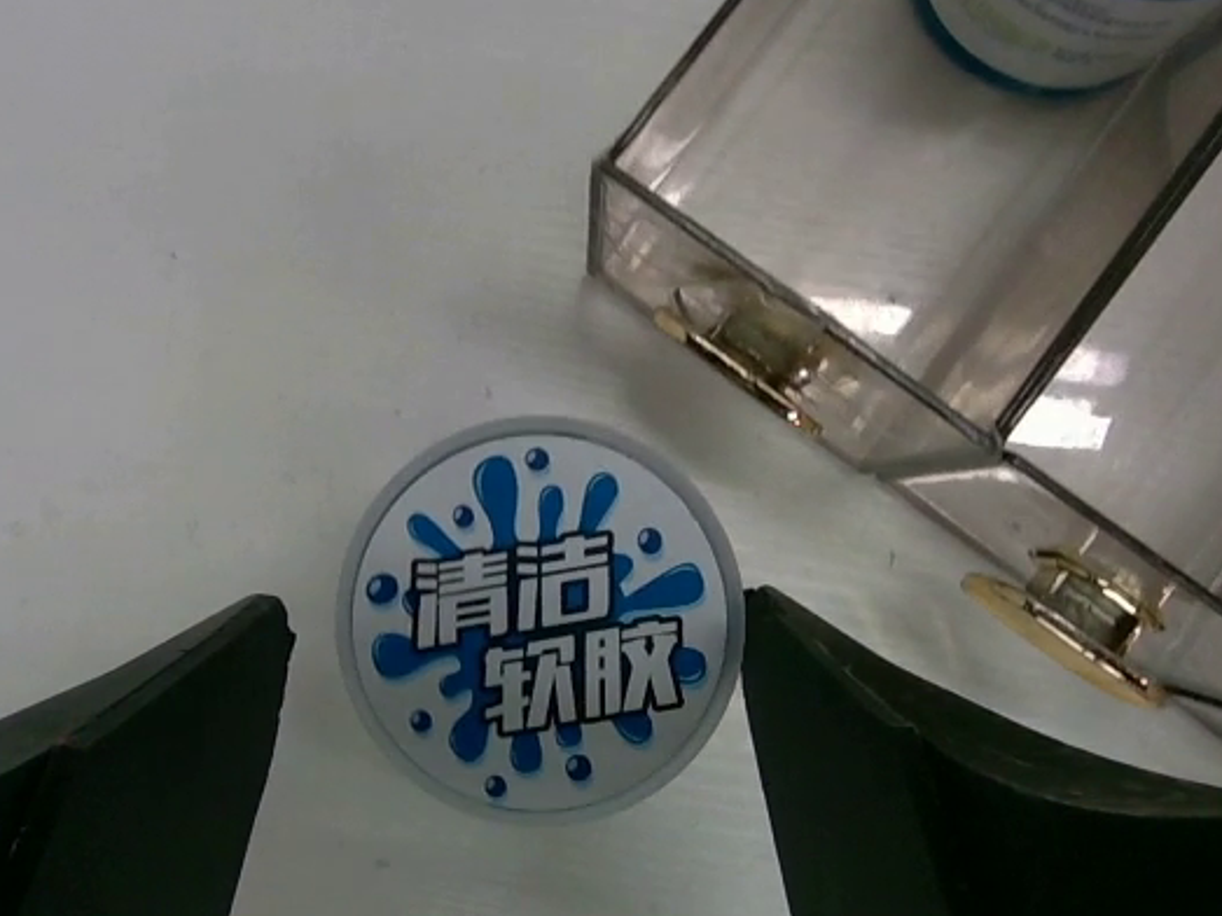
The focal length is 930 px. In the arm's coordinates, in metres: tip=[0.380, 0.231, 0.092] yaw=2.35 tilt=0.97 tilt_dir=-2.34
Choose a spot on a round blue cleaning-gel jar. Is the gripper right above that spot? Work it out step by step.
Round blue cleaning-gel jar: at (1040, 5)
Where the gripper would land: (512, 610)
Error right in the image ≈ 0.103 m
Error up in the image ≈ 0.114 m
Image right, in the arm's axes = (cos(yaw), sin(yaw)) = (cos(2.35), sin(2.35)) = (-0.703, 0.711)
Image up, in the arm's axes = (-sin(yaw), cos(yaw)) = (-0.711, -0.703)
Move = error right × image right + error up × image up = 0.103 × (-0.703, 0.711) + 0.114 × (-0.711, -0.703) = (-0.153, -0.007) m
Goal = tip + move = (0.380, 0.231) + (-0.153, -0.007) = (0.227, 0.224) m
Length of the move = √((-0.153)² + (-0.007)²) = 0.153 m
Lined up (within 0.02 m)? 0.153 ≥ 0.02, so no
